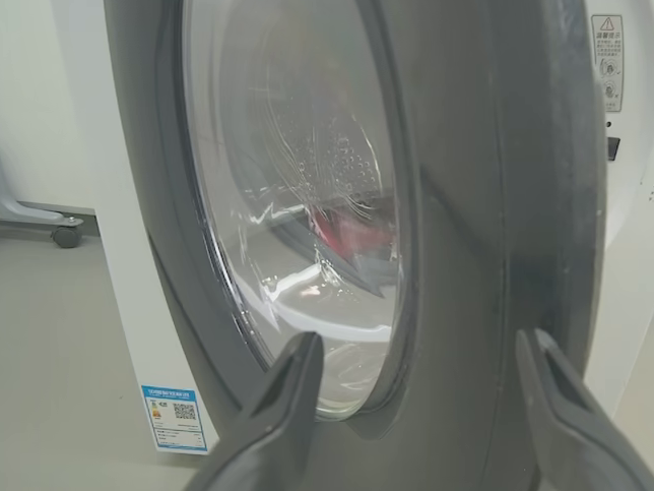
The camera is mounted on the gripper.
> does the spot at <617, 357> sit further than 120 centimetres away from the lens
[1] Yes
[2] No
[2] No
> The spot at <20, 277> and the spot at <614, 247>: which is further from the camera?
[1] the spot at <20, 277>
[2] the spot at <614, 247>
[1] the spot at <20, 277>
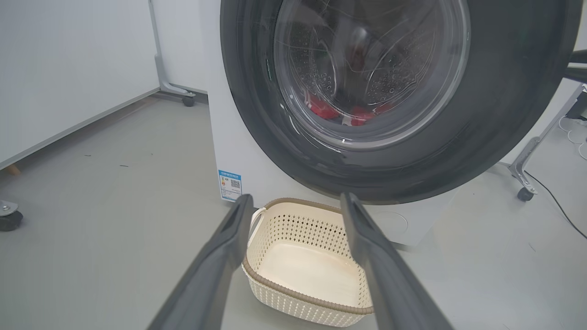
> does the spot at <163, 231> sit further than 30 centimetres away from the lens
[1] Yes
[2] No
[1] Yes
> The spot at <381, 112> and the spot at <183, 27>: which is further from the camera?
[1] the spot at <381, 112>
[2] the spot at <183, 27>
[2] the spot at <183, 27>
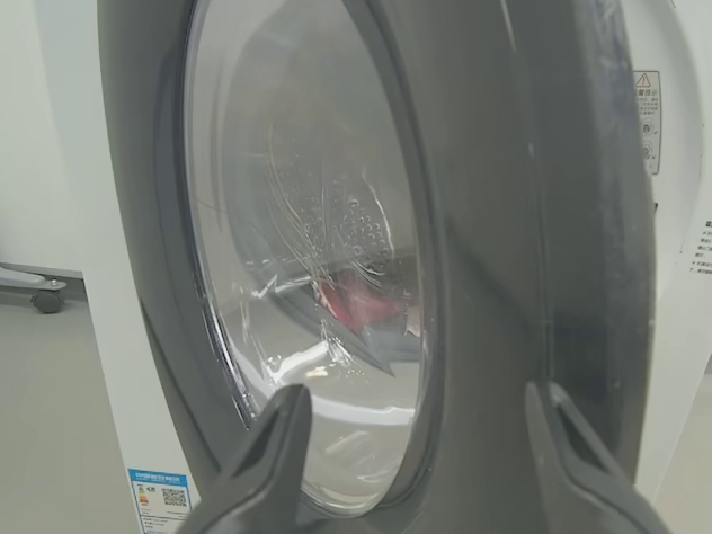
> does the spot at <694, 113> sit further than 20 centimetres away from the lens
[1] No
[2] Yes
[2] Yes
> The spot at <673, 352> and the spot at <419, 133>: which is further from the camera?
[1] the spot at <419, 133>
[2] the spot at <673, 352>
[2] the spot at <673, 352>
